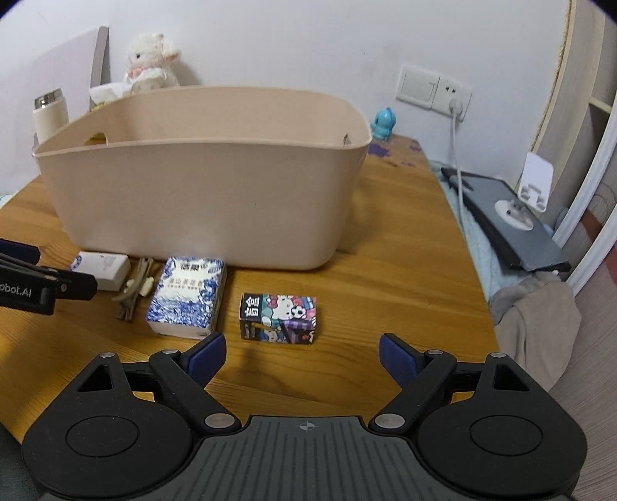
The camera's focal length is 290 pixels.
Does the spot at pixel (x=287, y=138) lie beyond 10 cm of the camera?
A. Yes
B. No
A.
Find the distance between the spot at pixel (x=476, y=94) and the camera.
A. 83 cm
B. 139 cm
C. 49 cm
D. 233 cm
C.
distance from camera to the spot at pixel (x=399, y=283)?
A. 7 cm
B. 26 cm
C. 13 cm
B.
I need to know which is nearer the camera, the spot at pixel (x=75, y=320) or the spot at pixel (x=438, y=174).
A. the spot at pixel (x=438, y=174)
B. the spot at pixel (x=75, y=320)
B.
Say how far the spot at pixel (x=508, y=353) is from the spot at pixel (x=413, y=369).
A. 150 cm
B. 76 cm
C. 38 cm
C.
